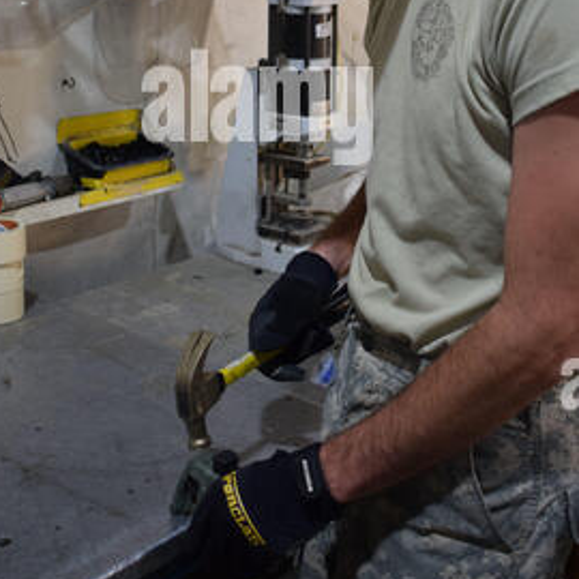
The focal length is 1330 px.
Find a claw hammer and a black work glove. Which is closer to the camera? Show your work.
Claw hammer: pixel (219, 380), depth: about 177.8 cm
Black work glove: pixel (258, 517), depth: about 150.6 cm
Comparison: 150.6 < 177.8
Answer: black work glove
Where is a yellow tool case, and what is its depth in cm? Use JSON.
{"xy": [114, 155], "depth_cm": 246.6}
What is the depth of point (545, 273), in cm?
135.6
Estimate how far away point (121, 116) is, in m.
2.581
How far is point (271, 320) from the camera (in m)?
1.810
